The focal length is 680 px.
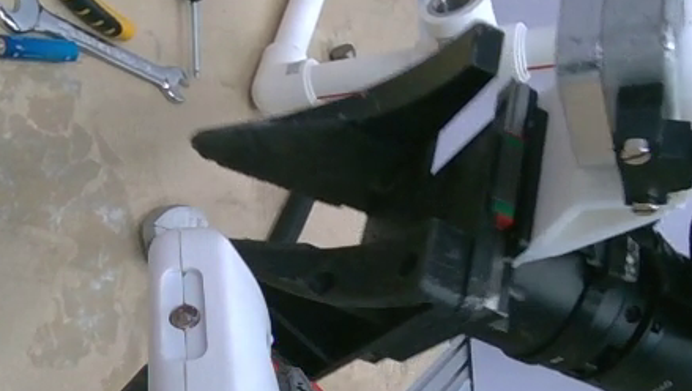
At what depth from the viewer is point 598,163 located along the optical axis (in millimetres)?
170

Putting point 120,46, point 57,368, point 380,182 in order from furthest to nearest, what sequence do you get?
1. point 120,46
2. point 57,368
3. point 380,182

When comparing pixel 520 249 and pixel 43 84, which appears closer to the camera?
pixel 520 249

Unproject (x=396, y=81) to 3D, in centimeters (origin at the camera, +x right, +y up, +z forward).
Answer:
(1.6, 3.8, 23.5)

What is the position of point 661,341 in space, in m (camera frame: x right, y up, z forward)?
(0.101, -0.048, 0.228)

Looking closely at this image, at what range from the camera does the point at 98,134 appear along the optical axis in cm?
35.0

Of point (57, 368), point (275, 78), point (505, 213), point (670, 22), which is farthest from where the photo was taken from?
point (275, 78)

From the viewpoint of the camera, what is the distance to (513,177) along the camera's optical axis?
19.8 centimetres

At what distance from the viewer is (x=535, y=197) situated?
0.650 ft

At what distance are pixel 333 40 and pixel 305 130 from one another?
1.251ft

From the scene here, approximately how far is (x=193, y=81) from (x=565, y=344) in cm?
28.7

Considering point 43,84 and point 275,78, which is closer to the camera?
point 43,84

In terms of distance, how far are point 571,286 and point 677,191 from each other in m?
0.059

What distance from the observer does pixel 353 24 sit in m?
0.652

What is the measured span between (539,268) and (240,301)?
0.418 feet

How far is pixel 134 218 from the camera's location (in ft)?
1.210

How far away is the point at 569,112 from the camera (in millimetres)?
159

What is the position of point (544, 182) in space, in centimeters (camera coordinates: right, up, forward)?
(5.5, 0.3, 19.8)

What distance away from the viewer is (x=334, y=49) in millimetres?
607

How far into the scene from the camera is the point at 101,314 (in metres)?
0.339

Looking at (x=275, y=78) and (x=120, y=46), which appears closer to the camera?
(x=120, y=46)

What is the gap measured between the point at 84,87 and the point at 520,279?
244mm
